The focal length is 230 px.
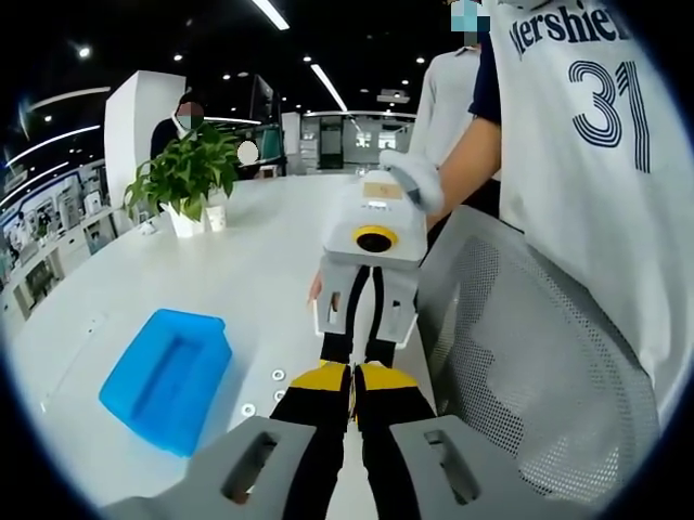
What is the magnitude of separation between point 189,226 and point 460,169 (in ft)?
2.343

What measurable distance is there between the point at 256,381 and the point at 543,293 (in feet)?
1.019

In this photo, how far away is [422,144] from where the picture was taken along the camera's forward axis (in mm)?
600

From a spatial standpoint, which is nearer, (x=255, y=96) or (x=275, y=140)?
(x=255, y=96)

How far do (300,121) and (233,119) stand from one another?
5.496 ft

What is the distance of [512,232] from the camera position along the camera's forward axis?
21.6 cm

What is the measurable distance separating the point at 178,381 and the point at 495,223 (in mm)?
436

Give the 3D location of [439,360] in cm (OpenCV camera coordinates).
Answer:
(11.4, 12.7, 25.5)

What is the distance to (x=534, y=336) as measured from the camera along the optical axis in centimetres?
15.3

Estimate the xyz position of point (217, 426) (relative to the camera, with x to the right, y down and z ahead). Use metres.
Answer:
(-0.132, 0.165, 0.153)

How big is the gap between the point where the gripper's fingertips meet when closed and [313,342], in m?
0.167

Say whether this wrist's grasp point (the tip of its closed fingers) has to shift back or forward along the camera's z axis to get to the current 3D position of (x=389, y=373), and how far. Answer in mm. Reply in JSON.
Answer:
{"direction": "back", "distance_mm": 21}

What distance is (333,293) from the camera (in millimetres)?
169

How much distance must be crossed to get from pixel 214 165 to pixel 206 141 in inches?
4.02

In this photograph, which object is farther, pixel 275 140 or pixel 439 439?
pixel 275 140

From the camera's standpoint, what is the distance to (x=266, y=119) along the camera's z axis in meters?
1.567

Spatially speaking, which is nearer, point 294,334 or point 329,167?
point 294,334

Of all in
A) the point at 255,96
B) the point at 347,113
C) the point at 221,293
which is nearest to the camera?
the point at 221,293

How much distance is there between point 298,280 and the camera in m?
0.394

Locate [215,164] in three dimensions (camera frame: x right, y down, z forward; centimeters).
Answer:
(-36.5, -26.1, 50.1)

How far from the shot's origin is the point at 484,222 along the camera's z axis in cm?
26.3

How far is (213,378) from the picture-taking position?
0.189 m

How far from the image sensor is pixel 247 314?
308mm

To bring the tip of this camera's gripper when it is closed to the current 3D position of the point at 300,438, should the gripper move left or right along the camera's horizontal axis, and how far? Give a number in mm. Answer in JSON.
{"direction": "left", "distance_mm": 17}

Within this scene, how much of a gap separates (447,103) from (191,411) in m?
0.729

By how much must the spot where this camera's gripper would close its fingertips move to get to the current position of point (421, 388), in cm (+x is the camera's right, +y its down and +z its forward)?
(7.2, 7.7, 9.2)

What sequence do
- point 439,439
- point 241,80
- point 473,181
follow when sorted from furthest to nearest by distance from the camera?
point 241,80
point 473,181
point 439,439
